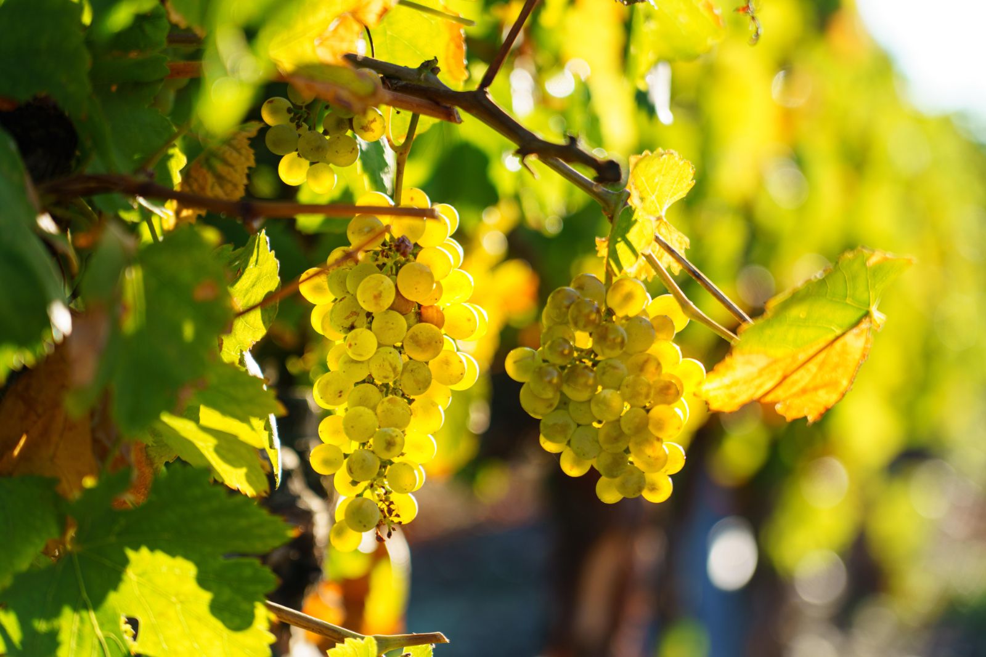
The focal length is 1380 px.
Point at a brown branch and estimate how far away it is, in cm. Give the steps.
Position in the image: (215, 203)
Endpoints: (44, 185), (434, 218)
Span in pixels = √((434 − 44)² + (218 − 185)²) = 391 px
True span ≈ 12.8 cm
Distance from the camera = focal length × true span ÷ span in pixels = 1380 × 12.8 ÷ 391 = 45.2 cm
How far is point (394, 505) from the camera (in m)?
0.521
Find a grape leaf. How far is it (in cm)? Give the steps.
Position in the image: (167, 326)
Endpoints: (133, 433), (196, 233)
Span in pixels = √((196 − 133)² + (433 − 233)²) = 210 px
True span ≈ 6.4 cm
Distance from the camera = focal length × true span ÷ span in pixels = 1380 × 6.4 ÷ 210 = 42.1 cm
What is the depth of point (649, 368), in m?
0.515
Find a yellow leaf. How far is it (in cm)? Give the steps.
Position in the image: (219, 170)
Endpoints: (172, 226), (259, 123)
Span in pixels = √((259 − 172)² + (226 − 123)²) = 135 px
True span ≈ 6.2 cm
Distance from the camera = focal length × true span ÷ span in pixels = 1380 × 6.2 ÷ 135 = 63.4 cm
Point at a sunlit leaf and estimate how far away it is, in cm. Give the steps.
Position in the image: (808, 341)
Endpoints: (715, 410), (908, 258)
Span in pixels = √((908 − 715)² + (410 − 258)²) = 246 px
True span ≈ 9.8 cm
Distance from the camera = focal length × true span ÷ span in pixels = 1380 × 9.8 ÷ 246 = 55.0 cm
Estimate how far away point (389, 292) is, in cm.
50.3
